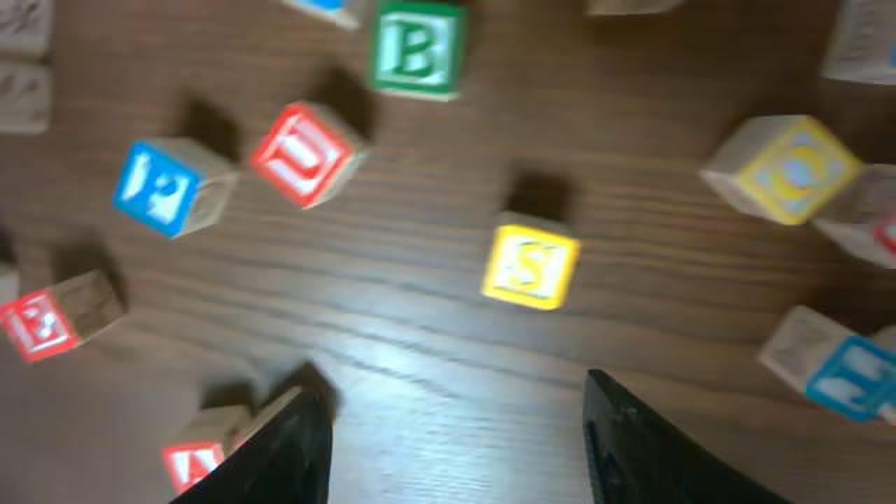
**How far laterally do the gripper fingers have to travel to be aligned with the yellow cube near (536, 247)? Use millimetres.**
It comes to 35 millimetres right.

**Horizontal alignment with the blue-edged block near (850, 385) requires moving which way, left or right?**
From what I can see, right.

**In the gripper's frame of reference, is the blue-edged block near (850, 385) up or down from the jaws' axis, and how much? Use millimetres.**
Move the gripper 52 millimetres down.

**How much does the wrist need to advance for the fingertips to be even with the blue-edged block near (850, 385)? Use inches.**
Approx. 3 inches.

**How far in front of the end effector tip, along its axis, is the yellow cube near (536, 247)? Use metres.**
0.09 metres ahead.

